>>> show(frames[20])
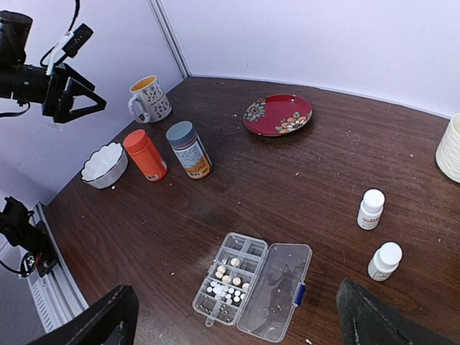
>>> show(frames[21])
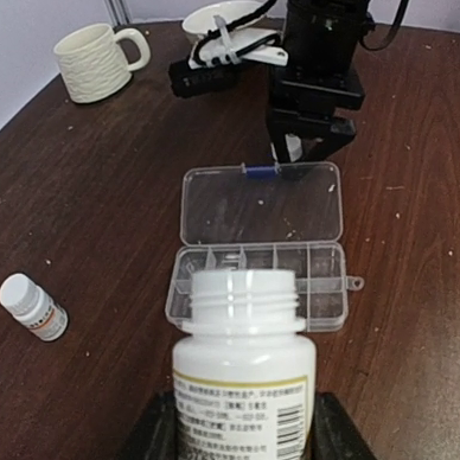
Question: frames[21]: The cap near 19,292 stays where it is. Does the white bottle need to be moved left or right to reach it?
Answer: Left

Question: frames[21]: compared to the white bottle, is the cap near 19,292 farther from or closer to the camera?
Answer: Farther

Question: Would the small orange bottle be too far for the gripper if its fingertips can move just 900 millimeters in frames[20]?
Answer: No

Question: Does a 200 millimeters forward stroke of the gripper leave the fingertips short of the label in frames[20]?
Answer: Yes

